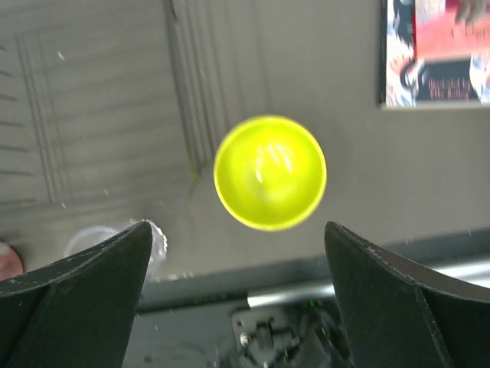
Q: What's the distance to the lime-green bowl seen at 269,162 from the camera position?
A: About 34.0 cm.
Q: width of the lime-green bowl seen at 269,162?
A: I'd say 11.1 cm.
